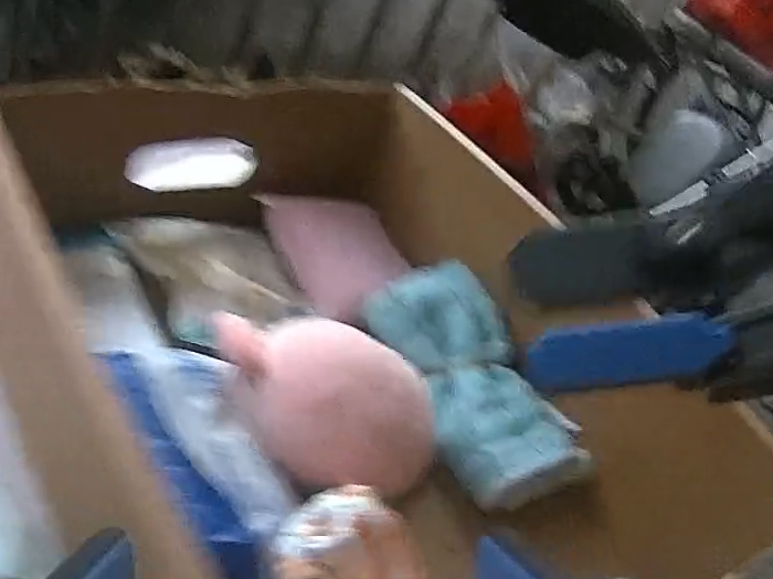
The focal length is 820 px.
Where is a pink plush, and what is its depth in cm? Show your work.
Position in the image: (330, 404)
Edge pixels: (237, 402), (431, 413)
Span in pixels = sqrt((431 - 237)^2 + (413 - 402)^2) = 194 px
Real span: about 9.2 cm
Depth = focal length * real span / span in pixels = 820 * 9.2 / 194 = 38.9 cm
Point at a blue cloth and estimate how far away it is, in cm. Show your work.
Position in the image: (508, 445)
Edge pixels: (405, 277), (539, 495)
Span in pixels = sqrt((539 - 405)^2 + (495 - 277)^2) = 256 px
Real span: about 14.2 cm
Depth = focal length * real span / span in pixels = 820 * 14.2 / 256 = 45.5 cm
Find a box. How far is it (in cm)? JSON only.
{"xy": [692, 489], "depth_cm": 37.9}
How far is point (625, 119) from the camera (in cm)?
166.1
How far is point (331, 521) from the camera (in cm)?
32.0
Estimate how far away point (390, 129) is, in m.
0.534
